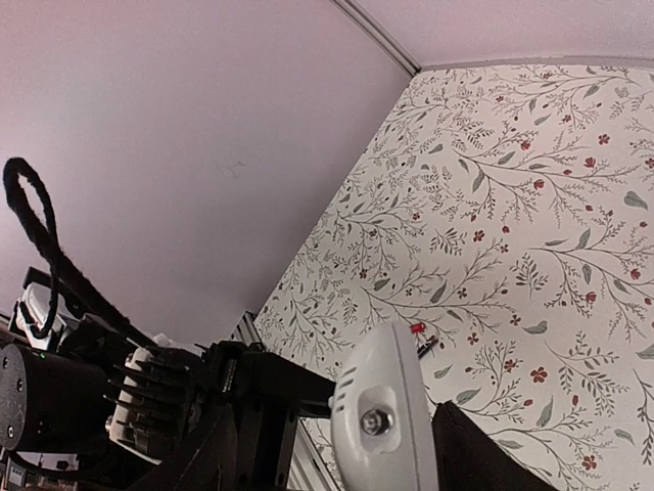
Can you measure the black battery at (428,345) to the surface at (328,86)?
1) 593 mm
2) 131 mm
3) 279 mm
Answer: 1
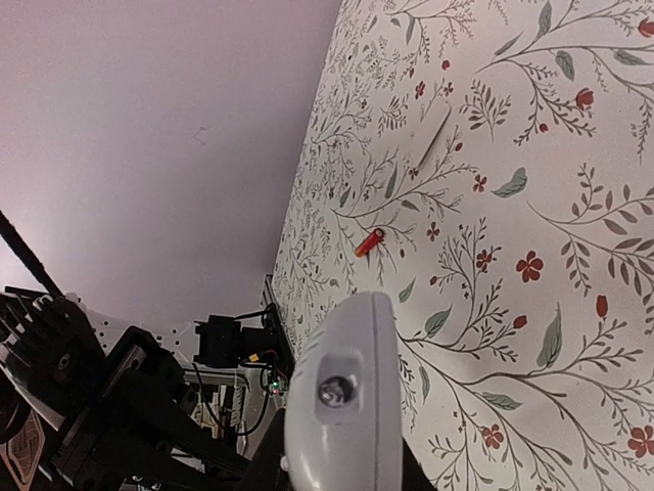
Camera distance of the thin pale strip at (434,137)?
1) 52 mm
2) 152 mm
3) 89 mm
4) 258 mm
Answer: 4
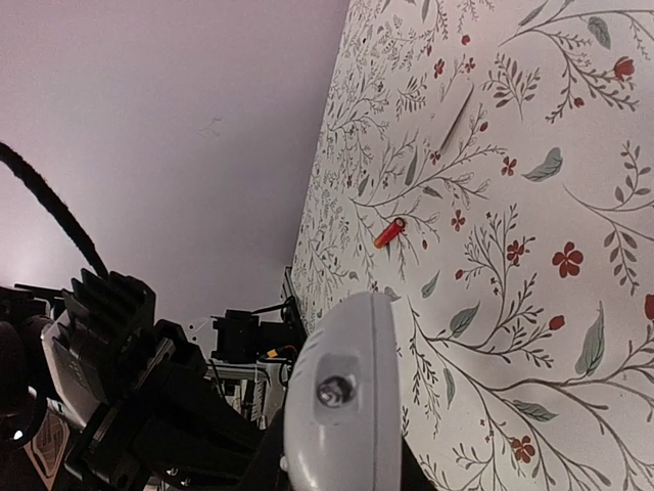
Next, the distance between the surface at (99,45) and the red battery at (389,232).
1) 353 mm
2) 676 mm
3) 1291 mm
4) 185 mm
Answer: 2
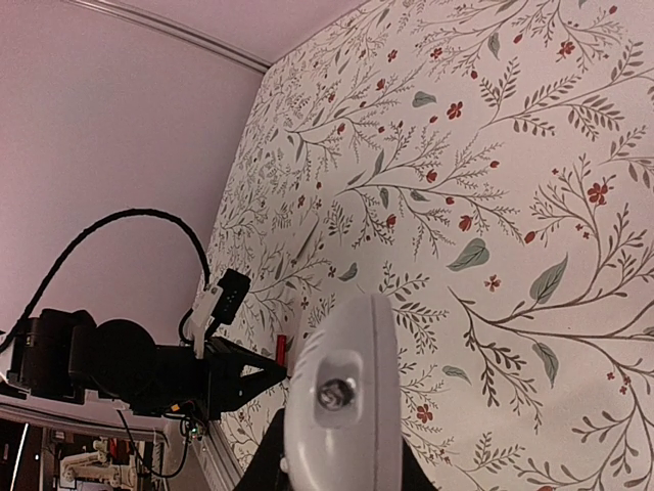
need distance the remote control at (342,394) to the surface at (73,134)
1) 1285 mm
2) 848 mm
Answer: 2
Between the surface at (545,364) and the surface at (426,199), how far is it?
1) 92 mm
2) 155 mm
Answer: 2
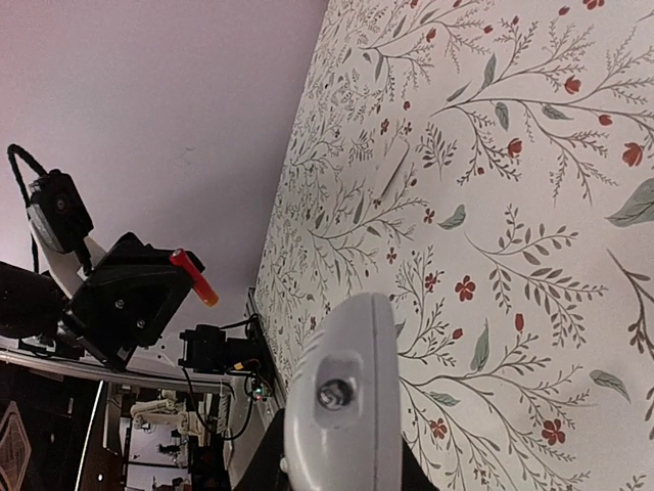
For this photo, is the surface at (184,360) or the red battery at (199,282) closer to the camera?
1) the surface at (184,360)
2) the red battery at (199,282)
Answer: 2
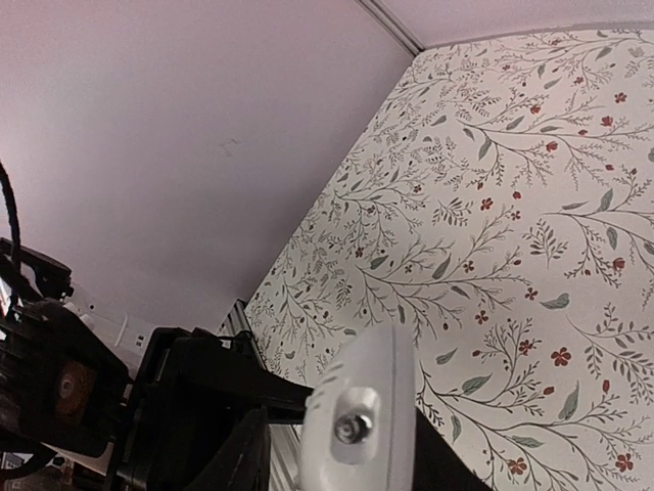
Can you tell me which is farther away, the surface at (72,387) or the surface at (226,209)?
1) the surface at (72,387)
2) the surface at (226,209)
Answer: 2
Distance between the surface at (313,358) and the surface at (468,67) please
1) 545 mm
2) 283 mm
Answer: 1
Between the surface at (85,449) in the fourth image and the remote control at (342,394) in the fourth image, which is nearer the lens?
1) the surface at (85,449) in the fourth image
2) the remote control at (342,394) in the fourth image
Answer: 2
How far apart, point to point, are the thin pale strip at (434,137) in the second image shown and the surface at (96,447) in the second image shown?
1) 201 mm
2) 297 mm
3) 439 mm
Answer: 2
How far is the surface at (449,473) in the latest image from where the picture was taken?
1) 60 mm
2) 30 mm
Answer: 1
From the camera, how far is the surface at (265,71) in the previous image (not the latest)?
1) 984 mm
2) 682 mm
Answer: 2
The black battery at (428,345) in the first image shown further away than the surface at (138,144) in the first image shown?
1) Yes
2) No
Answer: 2
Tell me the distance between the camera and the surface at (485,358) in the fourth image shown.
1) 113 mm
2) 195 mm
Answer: 2
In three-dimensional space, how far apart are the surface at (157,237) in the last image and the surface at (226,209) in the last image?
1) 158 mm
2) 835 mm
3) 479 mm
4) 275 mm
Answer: 1
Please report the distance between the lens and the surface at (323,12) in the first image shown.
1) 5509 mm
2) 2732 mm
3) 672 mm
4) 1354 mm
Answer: 3
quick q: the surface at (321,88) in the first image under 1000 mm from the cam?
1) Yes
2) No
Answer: 1
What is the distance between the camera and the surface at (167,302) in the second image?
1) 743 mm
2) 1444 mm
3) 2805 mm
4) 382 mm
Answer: 1
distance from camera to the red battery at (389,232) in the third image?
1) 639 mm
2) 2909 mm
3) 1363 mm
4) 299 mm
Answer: 4
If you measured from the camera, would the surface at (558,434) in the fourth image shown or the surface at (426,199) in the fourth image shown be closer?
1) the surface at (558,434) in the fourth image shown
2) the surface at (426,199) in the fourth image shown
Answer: 1
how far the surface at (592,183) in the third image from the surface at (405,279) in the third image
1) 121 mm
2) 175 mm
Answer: 2
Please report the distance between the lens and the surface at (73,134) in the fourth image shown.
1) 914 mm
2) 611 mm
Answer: 2
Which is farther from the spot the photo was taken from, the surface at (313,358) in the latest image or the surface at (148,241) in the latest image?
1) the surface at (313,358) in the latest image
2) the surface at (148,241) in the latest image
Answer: 2
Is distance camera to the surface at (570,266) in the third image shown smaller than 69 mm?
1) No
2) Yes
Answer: 1
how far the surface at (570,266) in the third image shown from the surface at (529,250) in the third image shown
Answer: 28 mm
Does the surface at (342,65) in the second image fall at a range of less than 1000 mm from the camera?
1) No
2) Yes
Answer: 2
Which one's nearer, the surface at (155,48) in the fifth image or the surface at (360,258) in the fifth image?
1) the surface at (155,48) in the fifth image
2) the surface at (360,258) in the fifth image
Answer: 2
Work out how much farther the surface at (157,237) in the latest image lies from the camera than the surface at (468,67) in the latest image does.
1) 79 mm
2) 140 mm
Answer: 2
